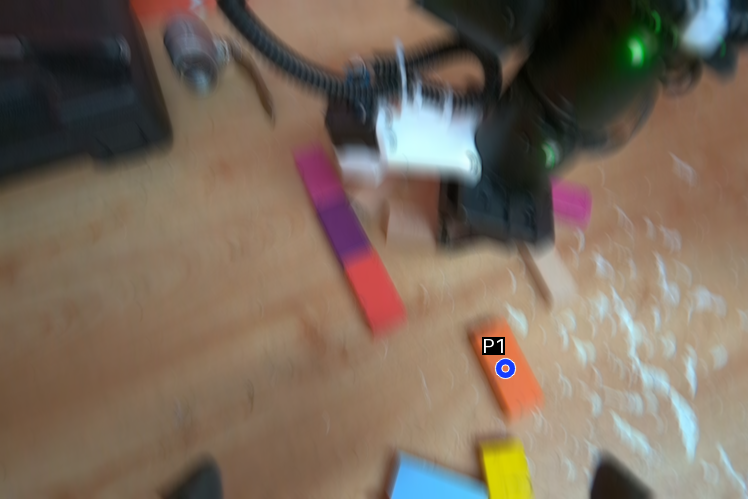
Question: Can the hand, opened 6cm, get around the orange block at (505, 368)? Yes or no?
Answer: yes

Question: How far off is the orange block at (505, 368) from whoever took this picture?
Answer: 27.2cm or so.

